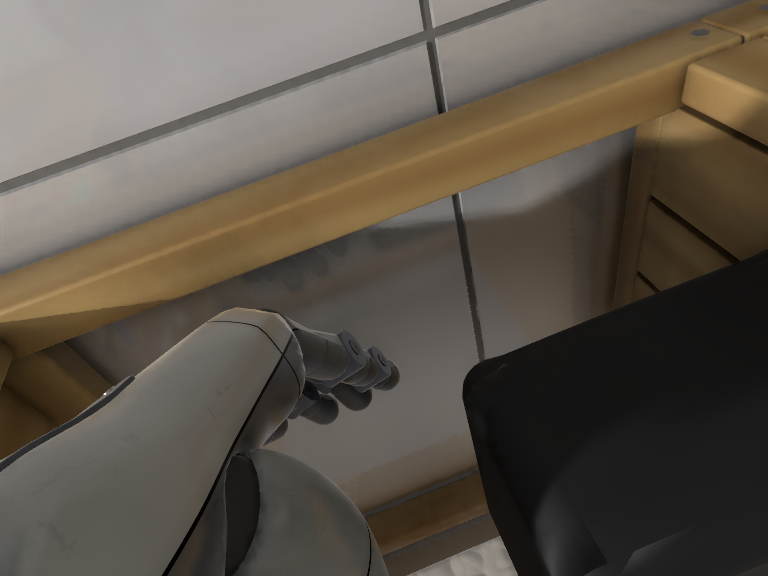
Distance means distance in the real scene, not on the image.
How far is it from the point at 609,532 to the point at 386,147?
142mm

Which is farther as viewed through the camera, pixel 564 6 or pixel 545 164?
pixel 545 164

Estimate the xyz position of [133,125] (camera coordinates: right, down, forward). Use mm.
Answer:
(-88, -57, 175)

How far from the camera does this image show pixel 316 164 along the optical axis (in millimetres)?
191

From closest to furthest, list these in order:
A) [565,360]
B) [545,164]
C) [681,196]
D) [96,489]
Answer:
[96,489] → [565,360] → [681,196] → [545,164]

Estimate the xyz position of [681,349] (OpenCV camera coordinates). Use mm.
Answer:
(83, 17, 139)

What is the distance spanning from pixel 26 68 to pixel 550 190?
217 millimetres

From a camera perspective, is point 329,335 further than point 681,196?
No

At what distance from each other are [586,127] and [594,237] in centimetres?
10.3

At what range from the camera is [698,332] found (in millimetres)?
142

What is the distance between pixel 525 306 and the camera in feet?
0.987

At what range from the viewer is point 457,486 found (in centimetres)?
40.7

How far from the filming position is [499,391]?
147 millimetres

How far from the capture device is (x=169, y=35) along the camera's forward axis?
0.161 meters

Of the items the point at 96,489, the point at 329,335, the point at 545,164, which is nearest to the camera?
the point at 96,489

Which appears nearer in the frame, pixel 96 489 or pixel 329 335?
pixel 96 489

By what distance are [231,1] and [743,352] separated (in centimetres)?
18.4

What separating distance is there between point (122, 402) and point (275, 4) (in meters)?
0.136

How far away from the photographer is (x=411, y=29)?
181 mm

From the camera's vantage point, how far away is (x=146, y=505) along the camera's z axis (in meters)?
0.072

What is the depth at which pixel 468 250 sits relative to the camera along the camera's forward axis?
10.19 inches

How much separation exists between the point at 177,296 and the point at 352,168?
0.268 feet

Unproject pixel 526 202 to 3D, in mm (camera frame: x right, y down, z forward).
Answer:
(71, -43, 249)
